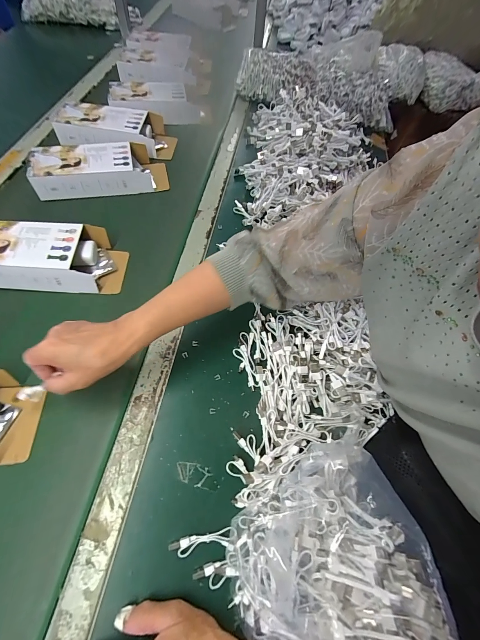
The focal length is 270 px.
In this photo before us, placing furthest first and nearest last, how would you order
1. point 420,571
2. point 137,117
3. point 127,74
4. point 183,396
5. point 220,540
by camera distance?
point 127,74, point 137,117, point 183,396, point 220,540, point 420,571

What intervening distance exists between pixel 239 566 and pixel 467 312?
1.082ft

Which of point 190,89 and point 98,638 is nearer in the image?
point 98,638

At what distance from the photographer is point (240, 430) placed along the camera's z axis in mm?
370

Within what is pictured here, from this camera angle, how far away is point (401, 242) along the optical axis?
0.233m

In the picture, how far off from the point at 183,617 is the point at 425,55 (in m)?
1.434

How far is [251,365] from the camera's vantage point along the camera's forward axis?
0.406 metres

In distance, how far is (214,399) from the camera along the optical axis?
1.270 ft

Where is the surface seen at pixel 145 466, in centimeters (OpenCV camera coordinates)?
(-11.6, 18.1, 33.8)

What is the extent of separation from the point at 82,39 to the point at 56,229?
1034 mm

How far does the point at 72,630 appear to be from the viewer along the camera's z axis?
10.65 inches

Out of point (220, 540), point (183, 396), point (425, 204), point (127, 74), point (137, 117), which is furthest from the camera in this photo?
point (127, 74)

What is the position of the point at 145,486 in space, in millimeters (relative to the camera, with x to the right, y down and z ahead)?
(-113, 199, 329)

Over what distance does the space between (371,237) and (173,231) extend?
21.32 inches

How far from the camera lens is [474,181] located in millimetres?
185

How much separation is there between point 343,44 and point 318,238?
97.7cm

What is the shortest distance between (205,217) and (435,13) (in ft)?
3.666

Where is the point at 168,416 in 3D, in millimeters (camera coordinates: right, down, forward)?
(-97, 130, 369)

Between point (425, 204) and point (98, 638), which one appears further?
point (98, 638)

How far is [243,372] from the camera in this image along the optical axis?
405 mm

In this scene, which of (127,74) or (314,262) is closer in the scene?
(314,262)

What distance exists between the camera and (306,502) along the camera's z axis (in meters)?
0.306

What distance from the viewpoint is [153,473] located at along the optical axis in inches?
13.20
